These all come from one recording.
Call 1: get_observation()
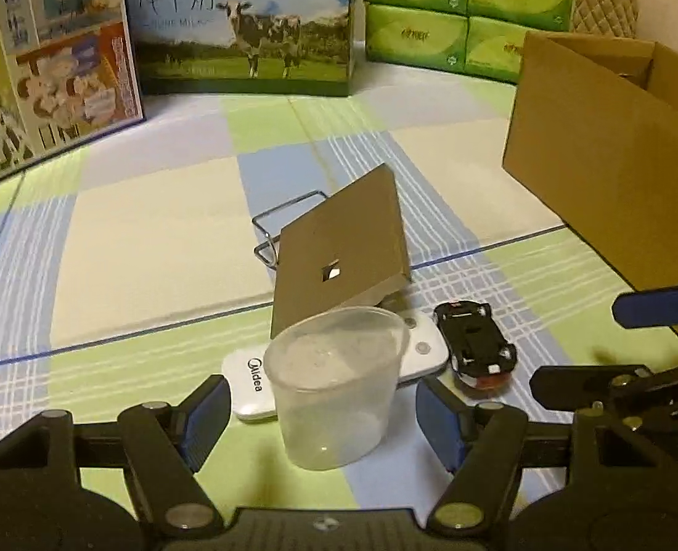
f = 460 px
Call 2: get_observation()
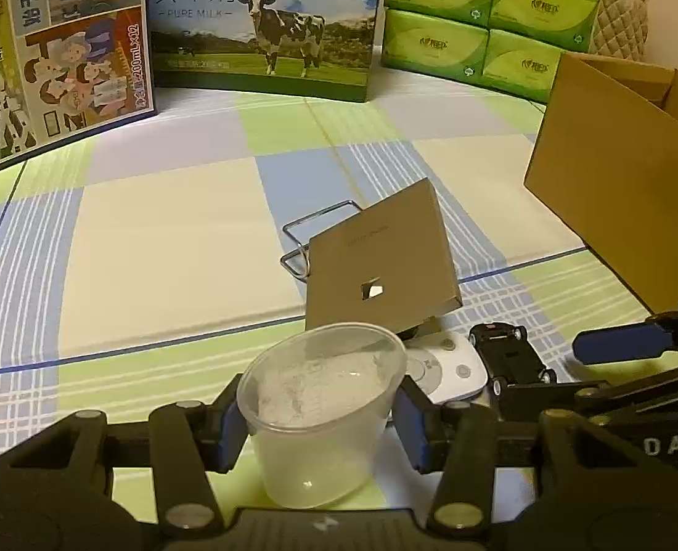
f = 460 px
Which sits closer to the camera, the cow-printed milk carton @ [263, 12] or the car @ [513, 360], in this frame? The car
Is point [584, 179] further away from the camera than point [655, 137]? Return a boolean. True
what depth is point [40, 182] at Roughly 325 mm
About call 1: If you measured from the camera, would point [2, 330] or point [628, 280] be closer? Point [2, 330]
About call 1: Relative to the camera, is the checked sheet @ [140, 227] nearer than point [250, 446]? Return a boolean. False
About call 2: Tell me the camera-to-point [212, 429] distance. Roughly 102 mm
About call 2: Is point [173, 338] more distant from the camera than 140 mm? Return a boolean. True
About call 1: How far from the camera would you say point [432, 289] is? Roughly 278 mm
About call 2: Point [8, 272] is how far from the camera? Roughly 253 mm
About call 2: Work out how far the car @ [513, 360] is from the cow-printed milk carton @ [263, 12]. Roughly 387 mm
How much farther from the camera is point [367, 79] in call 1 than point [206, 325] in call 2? 270 mm
